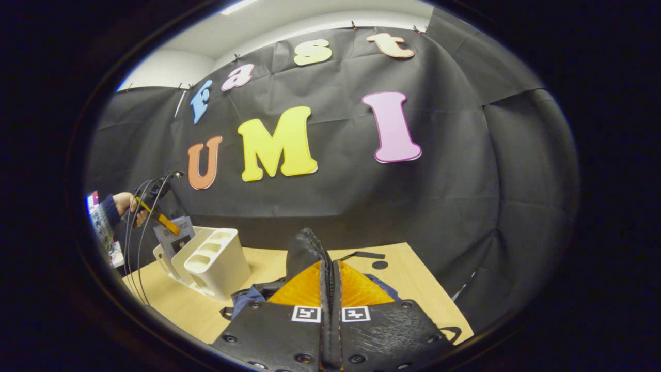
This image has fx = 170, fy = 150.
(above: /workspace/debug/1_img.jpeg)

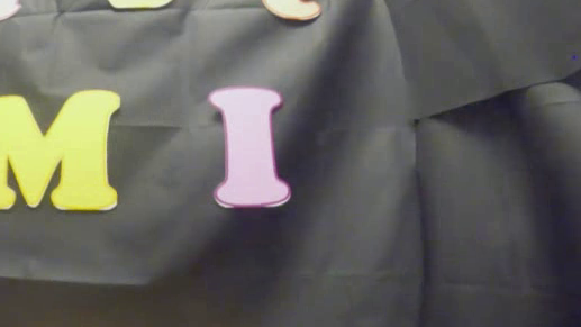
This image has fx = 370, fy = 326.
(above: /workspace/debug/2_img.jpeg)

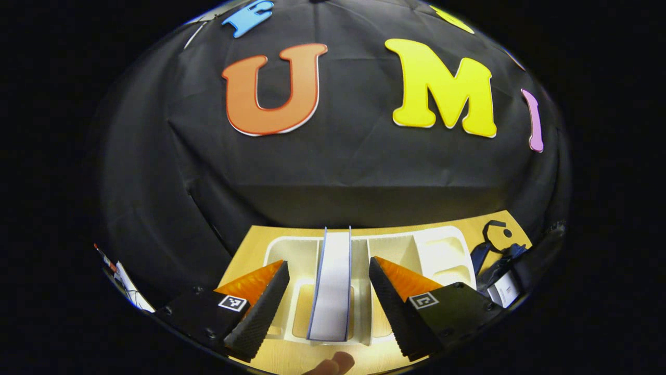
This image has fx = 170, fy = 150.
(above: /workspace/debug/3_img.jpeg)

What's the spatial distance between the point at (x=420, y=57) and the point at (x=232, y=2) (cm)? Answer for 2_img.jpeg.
About 49.4 cm
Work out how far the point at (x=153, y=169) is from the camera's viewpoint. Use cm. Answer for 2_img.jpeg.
About 71.7 cm
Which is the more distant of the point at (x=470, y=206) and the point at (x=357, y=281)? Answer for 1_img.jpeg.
The point at (x=470, y=206)
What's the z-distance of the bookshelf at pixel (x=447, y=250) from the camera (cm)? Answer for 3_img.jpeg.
About 23.8 cm
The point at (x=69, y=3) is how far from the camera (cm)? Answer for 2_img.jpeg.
About 79.3 cm
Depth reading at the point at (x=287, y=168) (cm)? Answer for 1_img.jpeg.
About 61.0 cm
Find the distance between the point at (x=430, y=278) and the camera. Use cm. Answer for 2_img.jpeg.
About 78.8 cm
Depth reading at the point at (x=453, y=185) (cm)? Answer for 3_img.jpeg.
About 41.0 cm
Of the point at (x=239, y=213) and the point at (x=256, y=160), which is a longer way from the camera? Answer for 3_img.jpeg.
The point at (x=239, y=213)
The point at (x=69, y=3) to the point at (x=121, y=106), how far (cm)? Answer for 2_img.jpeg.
About 41.8 cm
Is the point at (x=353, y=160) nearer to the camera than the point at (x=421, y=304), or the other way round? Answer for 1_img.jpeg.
The point at (x=421, y=304)
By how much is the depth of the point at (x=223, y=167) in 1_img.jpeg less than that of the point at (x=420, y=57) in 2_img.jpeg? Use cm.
17.5 cm
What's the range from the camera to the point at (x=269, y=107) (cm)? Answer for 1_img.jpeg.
About 59.2 cm
